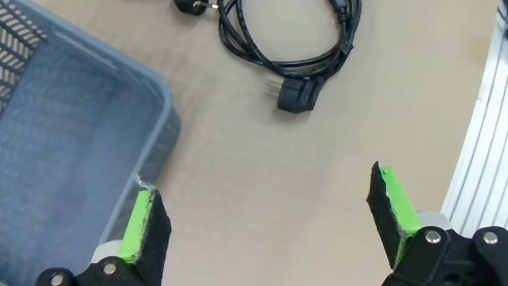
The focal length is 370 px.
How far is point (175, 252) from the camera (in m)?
0.356
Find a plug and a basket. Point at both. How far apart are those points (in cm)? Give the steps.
Plug: pixel (297, 94), depth ≈ 36.7 cm
Basket: pixel (59, 125), depth ≈ 36.5 cm
Difference in the image plane ≈ 26.2 cm
Depth difference = 36.7 - 36.5 = 0.2 cm
Distance = √(difference in the image plane² + depth difference²) = √(26.2² + 0.2²) = 26.2 cm
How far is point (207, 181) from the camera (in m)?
0.373
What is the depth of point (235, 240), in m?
0.364
